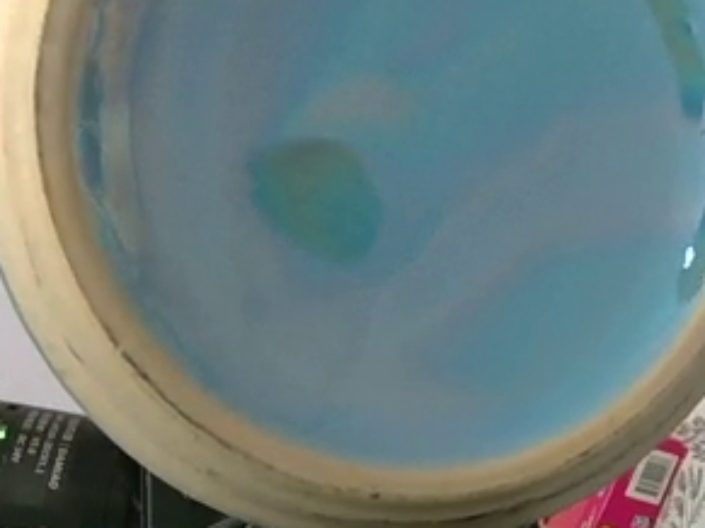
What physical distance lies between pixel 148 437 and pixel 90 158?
26mm

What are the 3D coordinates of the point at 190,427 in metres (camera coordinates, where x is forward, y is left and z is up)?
(0.088, 0.015, -0.015)

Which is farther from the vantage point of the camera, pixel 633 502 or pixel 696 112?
pixel 633 502

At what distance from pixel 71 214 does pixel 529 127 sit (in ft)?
0.143

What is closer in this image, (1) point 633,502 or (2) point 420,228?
(2) point 420,228

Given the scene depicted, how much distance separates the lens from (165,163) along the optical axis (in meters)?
0.091

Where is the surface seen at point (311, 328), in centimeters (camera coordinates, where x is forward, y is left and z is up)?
(9.2, 0.4, -0.6)

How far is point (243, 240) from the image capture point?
0.092m

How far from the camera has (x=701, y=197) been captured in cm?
9.4

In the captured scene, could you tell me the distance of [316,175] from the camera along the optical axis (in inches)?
3.63

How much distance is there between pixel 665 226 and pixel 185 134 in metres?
0.047

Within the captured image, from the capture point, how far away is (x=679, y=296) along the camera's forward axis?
93mm

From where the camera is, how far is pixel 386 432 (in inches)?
3.60

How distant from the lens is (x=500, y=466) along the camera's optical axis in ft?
0.297

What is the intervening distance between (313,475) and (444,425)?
14 mm

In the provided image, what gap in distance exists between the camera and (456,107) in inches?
3.66

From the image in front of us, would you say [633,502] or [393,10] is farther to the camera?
[633,502]

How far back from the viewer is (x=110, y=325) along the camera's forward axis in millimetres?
87

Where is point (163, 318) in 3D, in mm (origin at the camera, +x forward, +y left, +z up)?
(90, 18, -5)
